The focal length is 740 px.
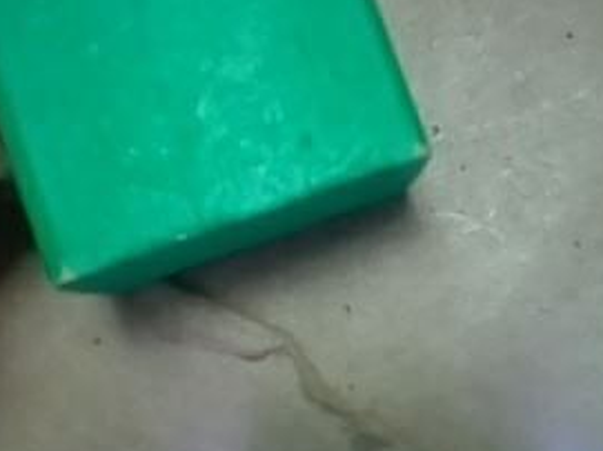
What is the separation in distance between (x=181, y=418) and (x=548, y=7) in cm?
5.1

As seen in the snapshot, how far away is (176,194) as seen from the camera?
0.05m

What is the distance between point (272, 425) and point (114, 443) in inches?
0.58

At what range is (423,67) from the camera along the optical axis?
0.07m

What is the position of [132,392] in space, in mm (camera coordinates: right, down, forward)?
(-16, 15, 67)

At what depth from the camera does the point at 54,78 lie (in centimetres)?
5.5

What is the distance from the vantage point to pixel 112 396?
0.07m

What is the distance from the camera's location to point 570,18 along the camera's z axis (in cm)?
6.9

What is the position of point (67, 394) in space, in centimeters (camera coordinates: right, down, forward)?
(-2.2, 1.5, 6.7)

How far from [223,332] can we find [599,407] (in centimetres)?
3.4

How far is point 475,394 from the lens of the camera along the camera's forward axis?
6.3 centimetres

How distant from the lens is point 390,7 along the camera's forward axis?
7.1 cm

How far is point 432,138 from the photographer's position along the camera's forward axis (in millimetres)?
68

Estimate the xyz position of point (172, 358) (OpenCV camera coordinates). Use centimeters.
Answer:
(-1.2, 1.2, 6.7)

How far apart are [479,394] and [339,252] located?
0.059 feet

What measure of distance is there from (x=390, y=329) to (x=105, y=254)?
2.6 centimetres

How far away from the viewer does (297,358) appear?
6.6cm
